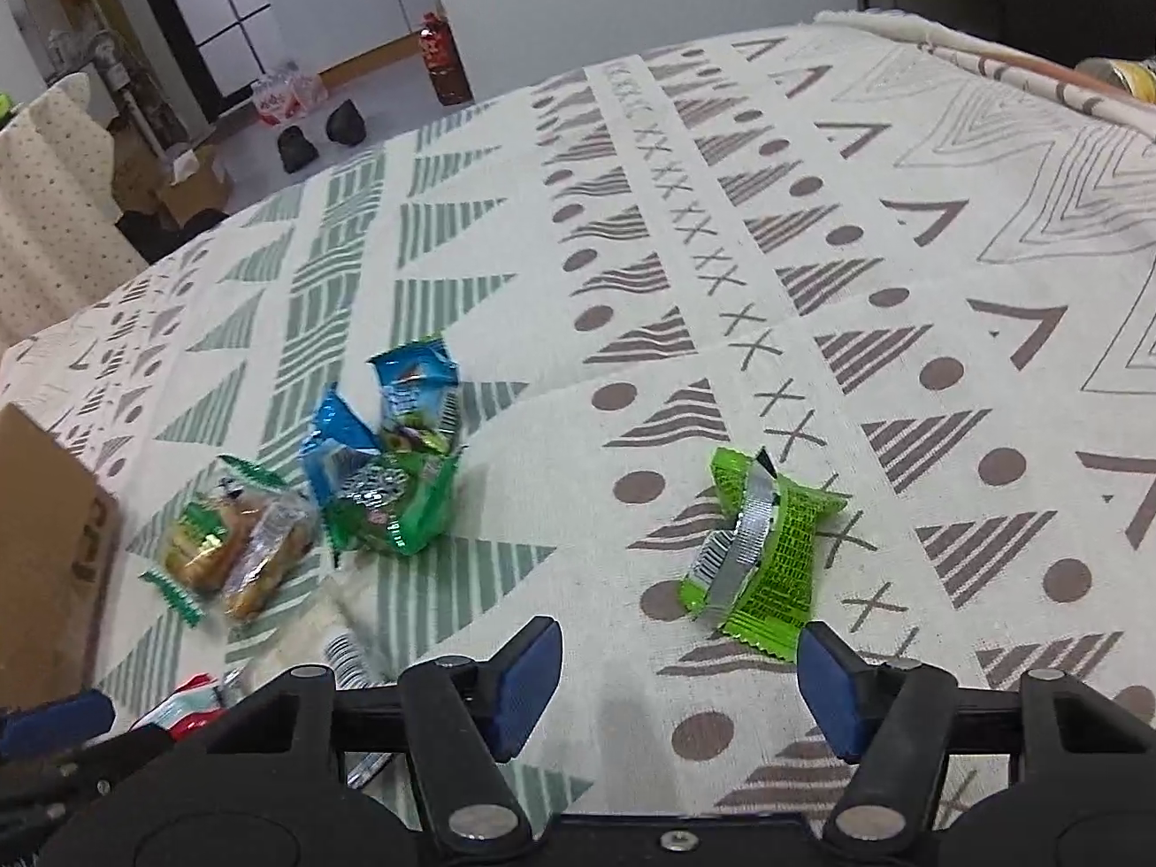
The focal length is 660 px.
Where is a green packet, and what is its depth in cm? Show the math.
Pixel: (750, 579)
Edges: (730, 636), (781, 475)
Size in the image = √((781 − 730)² + (636 − 475)²) = 169 px
True size ≈ 5.1 cm
Distance = focal length × true size ÷ size in the image = 660 × 5.1 ÷ 169 = 19.9 cm
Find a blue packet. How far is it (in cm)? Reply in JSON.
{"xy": [417, 375], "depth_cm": 25.8}
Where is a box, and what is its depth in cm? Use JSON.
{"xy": [200, 191], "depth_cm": 148.9}
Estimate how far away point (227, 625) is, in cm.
23.2
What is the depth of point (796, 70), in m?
0.390
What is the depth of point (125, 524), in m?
0.282
